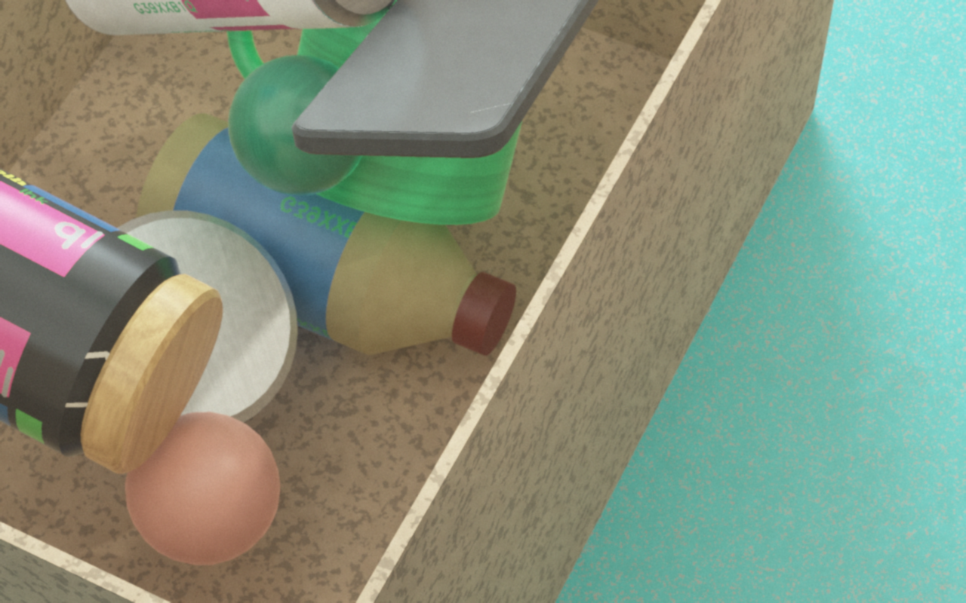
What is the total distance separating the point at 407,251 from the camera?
770 mm

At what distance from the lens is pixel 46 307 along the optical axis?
2.096ft

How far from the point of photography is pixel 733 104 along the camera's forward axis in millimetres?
711

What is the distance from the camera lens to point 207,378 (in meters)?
0.735

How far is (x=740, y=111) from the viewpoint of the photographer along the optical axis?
0.728 m

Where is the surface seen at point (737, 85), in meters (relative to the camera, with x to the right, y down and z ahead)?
(0.088, -0.075, 0.704)

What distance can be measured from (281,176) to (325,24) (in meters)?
0.059

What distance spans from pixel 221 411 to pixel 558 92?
238 millimetres

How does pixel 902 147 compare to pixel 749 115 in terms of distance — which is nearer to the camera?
pixel 749 115

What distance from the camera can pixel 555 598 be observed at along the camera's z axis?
756 millimetres

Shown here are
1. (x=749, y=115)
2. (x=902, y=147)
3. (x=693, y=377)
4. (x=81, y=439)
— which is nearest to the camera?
(x=81, y=439)

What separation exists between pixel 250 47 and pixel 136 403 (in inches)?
8.20

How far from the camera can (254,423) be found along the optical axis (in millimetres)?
799

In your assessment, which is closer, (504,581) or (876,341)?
(504,581)

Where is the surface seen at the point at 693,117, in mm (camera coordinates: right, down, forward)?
(68, -60, 657)

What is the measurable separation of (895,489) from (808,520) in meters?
0.037

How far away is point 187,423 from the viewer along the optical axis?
70.0cm
